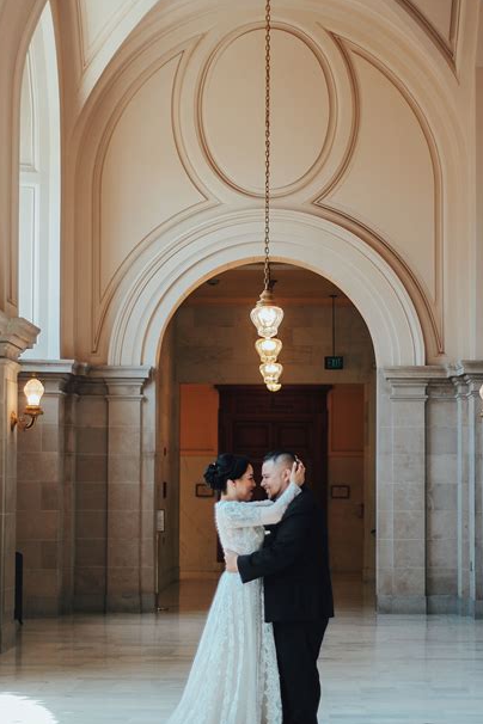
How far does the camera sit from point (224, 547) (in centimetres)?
691

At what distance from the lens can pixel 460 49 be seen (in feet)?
48.5

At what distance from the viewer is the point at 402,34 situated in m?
15.0

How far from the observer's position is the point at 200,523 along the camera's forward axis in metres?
23.4

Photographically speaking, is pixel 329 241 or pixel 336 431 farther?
pixel 336 431

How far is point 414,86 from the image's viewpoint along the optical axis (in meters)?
15.5

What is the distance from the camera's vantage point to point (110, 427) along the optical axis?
15.4 metres

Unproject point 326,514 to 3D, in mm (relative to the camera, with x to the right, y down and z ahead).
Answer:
(1621, 2891, 23730)

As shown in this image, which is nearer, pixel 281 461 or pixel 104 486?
pixel 281 461

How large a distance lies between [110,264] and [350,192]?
10.3 feet

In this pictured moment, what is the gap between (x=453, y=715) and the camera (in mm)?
8378

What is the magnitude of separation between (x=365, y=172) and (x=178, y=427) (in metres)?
7.25

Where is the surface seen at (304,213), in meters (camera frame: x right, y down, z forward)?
(0.78, -1.85, 15.58)

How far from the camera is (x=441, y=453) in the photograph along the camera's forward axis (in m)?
15.2

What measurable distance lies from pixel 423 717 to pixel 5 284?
5.61 metres

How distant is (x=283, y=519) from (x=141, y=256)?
30.4ft

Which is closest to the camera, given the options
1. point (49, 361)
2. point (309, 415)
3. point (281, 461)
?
point (281, 461)

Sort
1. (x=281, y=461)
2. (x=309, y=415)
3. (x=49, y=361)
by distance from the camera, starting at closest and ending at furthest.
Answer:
(x=281, y=461)
(x=49, y=361)
(x=309, y=415)

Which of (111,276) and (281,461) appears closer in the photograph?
(281,461)

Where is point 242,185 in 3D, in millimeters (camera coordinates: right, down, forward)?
(8, -2198, 15665)

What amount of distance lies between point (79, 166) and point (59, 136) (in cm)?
80

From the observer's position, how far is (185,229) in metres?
15.6

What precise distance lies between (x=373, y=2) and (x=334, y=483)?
11.1 m
